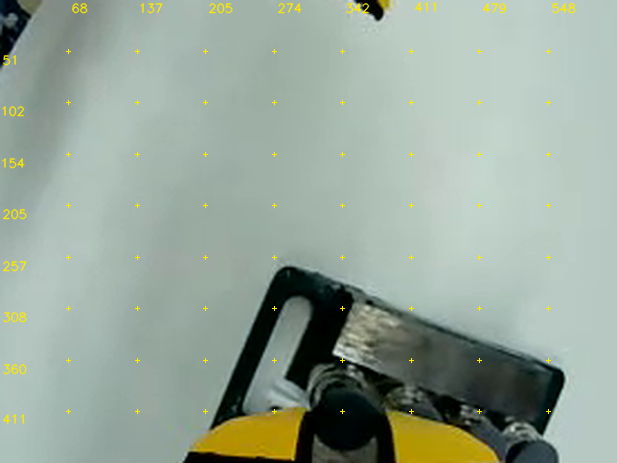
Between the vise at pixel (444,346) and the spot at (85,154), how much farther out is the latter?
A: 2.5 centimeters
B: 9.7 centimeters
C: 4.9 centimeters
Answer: C
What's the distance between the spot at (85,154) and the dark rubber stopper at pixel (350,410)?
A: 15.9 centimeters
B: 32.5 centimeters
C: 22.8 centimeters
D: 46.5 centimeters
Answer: A
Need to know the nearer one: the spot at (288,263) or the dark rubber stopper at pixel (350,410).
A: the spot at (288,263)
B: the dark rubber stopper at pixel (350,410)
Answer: B
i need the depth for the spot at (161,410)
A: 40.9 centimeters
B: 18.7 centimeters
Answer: B
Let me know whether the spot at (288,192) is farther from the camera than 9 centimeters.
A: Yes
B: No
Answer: A
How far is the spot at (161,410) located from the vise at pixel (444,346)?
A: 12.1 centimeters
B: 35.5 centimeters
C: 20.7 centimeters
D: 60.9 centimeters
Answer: A
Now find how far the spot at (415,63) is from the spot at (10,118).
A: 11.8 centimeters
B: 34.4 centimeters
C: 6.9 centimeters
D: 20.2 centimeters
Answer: D
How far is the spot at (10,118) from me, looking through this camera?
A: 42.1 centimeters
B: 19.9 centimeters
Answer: B
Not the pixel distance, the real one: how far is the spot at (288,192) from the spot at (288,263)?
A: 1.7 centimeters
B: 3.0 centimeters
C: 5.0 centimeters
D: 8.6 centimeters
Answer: B
